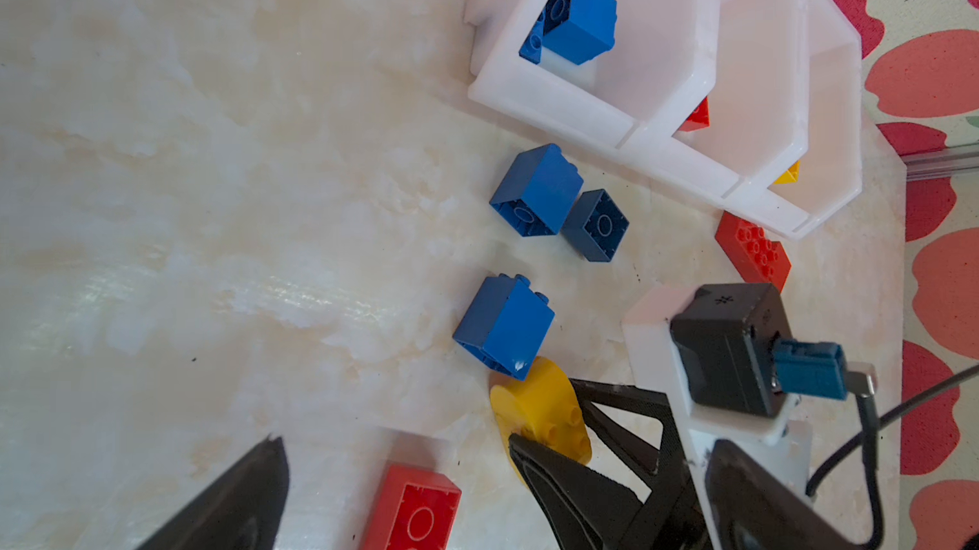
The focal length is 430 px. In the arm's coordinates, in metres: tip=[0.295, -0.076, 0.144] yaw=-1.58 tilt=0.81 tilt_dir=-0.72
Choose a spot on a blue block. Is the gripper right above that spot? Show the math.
Blue block: at (506, 322)
Where the gripper would land: (340, 357)
Gap right in the image ~ 0.073 m
Gap up in the image ~ 0.014 m
Image right, in the arm's axes = (cos(yaw), sin(yaw)) = (cos(-1.58), sin(-1.58)) = (-0.009, -1.000)
Image up, in the arm's axes = (-sin(yaw), cos(yaw)) = (1.000, -0.009)
Move = gap right * image right + gap up * image up = 0.073 * (-0.009, -1.000) + 0.014 * (1.000, -0.009) = (0.013, -0.073) m
Goal = tip + move = (0.295, -0.076) + (0.013, -0.073) = (0.308, -0.149) m
Length of the move = sqrt(0.013**2 + (-0.073)**2) = 0.074 m
Lined up (within 0.02 m)? 0.074 >= 0.02, so no
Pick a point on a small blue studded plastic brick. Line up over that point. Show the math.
Small blue studded plastic brick: at (597, 225)
Where the gripper would land: (340, 357)
Gap right in the image ~ 0.149 m
Gap up in the image ~ 0.063 m
Image right, in the arm's axes = (cos(yaw), sin(yaw)) = (cos(-1.58), sin(-1.58)) = (-0.009, -1.000)
Image up, in the arm's axes = (-sin(yaw), cos(yaw)) = (1.000, -0.009)
Move = gap right * image right + gap up * image up = 0.149 * (-0.009, -1.000) + 0.063 * (1.000, -0.009) = (0.062, -0.150) m
Goal = tip + move = (0.295, -0.076) + (0.062, -0.150) = (0.357, -0.226) m
Length of the move = sqrt(0.062**2 + (-0.150)**2) = 0.162 m
Lined up to begin with (within 0.02 m)? 0.162 >= 0.02, so no
